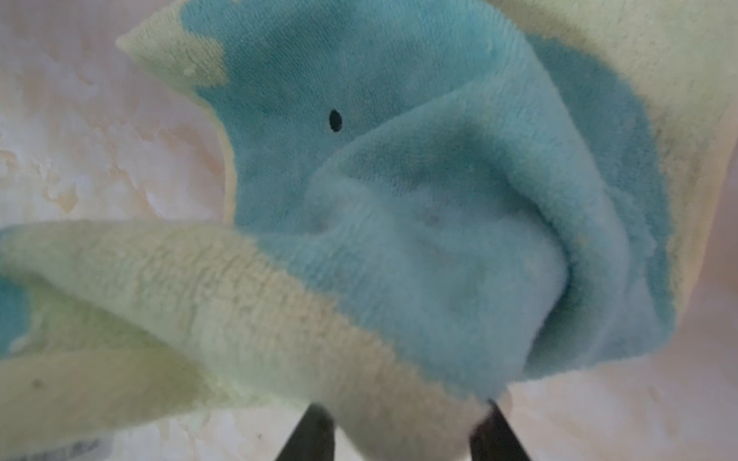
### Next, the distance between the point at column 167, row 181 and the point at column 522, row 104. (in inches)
7.6 inches

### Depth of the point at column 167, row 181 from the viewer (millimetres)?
216 millimetres

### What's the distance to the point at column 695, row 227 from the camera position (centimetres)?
11.4 centimetres

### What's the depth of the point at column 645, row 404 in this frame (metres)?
0.133 metres

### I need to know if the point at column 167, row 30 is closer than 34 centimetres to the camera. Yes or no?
Yes

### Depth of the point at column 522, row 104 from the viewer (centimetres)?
9.4 centimetres

